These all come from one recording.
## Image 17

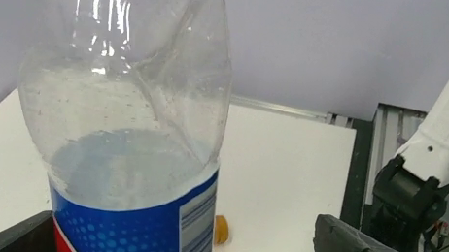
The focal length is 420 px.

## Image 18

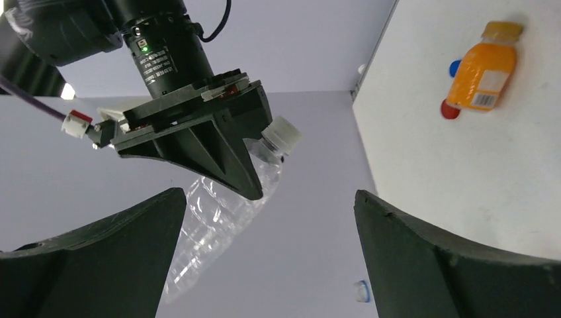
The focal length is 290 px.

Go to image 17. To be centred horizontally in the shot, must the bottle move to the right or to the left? Right
